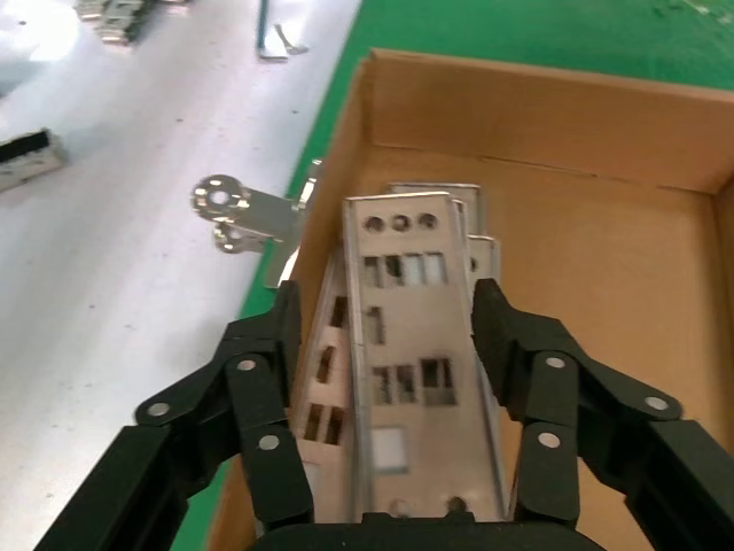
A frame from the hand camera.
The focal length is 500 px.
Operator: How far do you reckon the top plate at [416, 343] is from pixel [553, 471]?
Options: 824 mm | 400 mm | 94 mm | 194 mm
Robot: 94 mm
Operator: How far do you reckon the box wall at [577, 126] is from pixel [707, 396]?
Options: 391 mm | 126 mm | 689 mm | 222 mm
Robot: 126 mm
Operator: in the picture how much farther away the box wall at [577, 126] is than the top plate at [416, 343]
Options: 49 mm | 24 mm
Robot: 49 mm
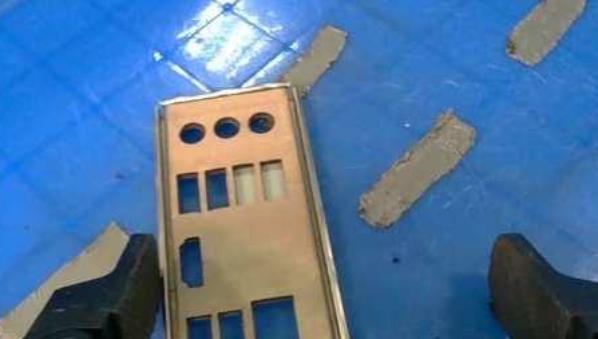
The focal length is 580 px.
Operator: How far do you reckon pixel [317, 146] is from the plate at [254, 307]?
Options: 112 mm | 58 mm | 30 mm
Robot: 58 mm
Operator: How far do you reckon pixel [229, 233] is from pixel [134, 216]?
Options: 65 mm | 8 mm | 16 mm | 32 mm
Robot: 32 mm
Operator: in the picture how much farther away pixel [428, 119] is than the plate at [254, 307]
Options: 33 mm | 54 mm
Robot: 33 mm
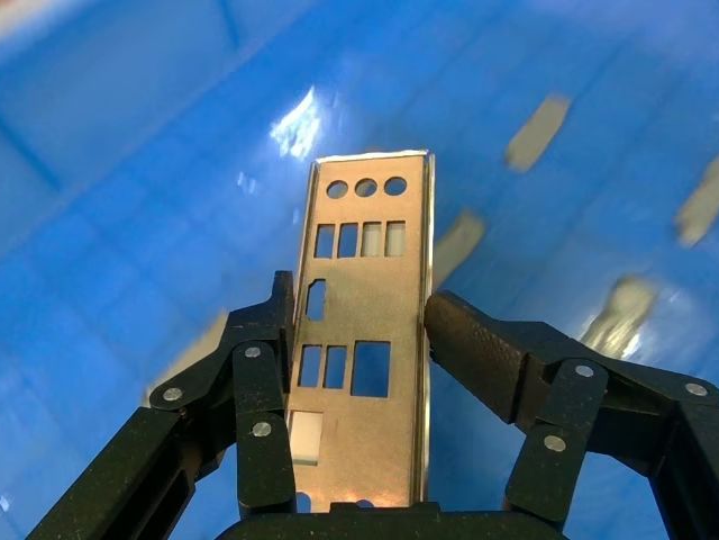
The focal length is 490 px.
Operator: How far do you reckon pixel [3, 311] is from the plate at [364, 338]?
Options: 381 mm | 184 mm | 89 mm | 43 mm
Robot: 184 mm
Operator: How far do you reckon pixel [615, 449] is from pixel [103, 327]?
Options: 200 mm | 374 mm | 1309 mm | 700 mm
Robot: 200 mm
